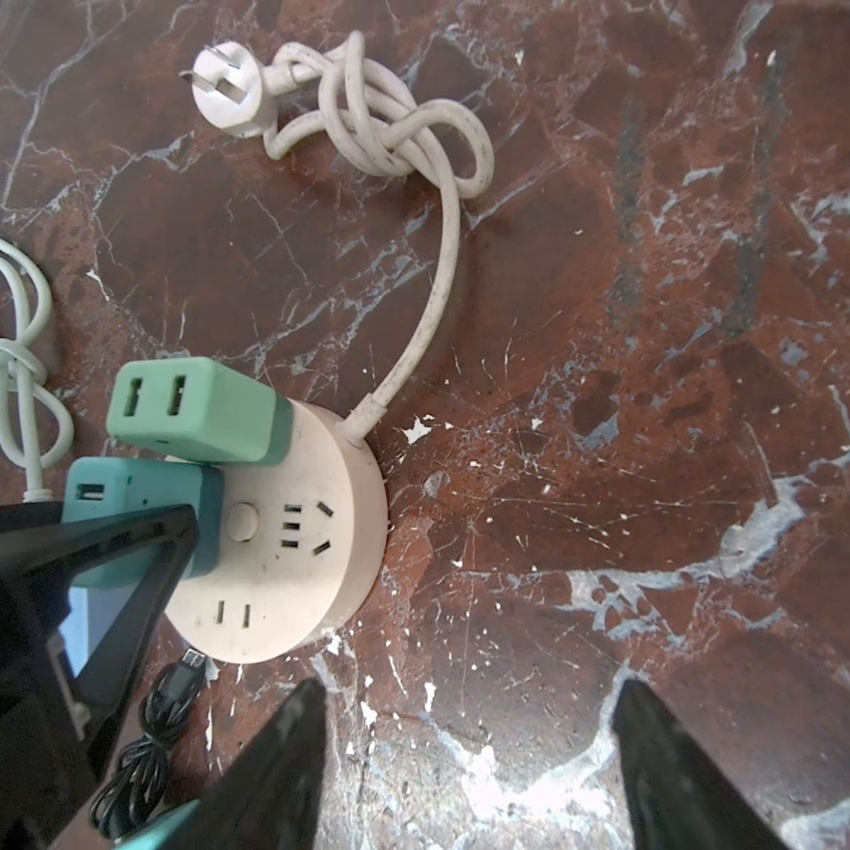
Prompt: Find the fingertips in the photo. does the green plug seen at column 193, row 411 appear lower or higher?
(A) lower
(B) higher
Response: (B)

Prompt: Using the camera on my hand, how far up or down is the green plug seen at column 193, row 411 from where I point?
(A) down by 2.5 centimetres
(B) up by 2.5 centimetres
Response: (B)

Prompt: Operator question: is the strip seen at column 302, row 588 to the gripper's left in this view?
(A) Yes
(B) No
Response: (A)

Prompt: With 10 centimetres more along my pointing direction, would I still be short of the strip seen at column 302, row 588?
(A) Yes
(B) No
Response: (B)

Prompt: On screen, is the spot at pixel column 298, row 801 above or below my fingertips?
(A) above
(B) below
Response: (B)

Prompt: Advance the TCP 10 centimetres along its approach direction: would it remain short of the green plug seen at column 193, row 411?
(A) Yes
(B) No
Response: (B)

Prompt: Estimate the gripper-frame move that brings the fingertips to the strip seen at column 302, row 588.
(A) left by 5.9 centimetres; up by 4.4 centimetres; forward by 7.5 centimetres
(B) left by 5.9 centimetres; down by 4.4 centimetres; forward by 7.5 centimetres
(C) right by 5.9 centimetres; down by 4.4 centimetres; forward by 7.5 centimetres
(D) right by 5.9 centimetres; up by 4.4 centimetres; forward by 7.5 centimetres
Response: (B)

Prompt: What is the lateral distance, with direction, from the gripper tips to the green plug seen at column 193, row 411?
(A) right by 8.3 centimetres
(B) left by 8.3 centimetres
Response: (B)

